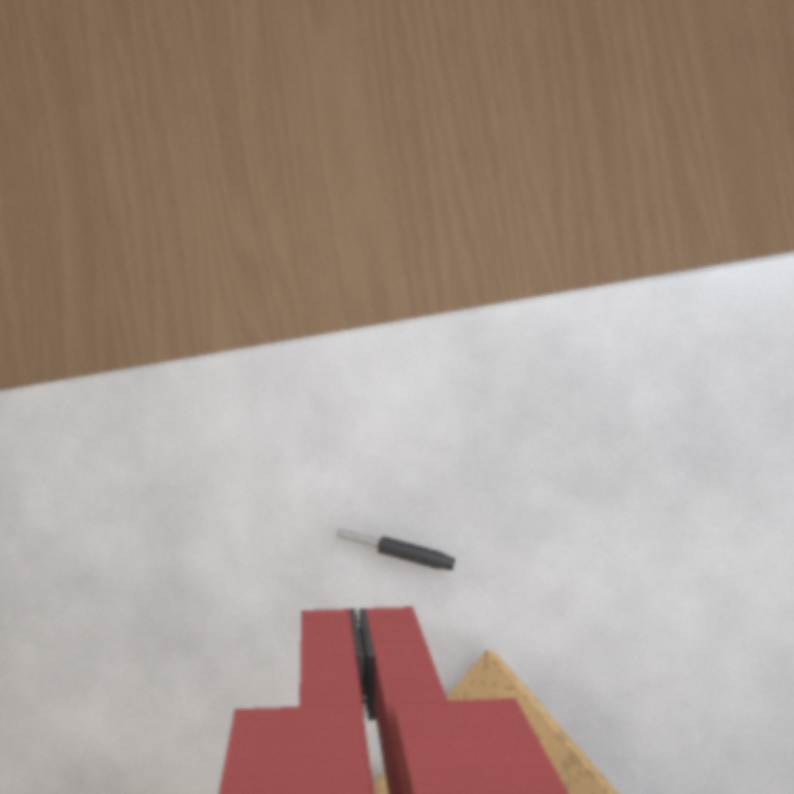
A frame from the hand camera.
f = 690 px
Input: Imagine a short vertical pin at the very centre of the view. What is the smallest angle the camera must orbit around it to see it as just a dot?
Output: Roughly 7°
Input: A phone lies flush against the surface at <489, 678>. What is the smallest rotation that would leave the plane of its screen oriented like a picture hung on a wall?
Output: Roughly 45°
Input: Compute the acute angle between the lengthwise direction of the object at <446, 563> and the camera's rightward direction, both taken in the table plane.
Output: Roughly 13°
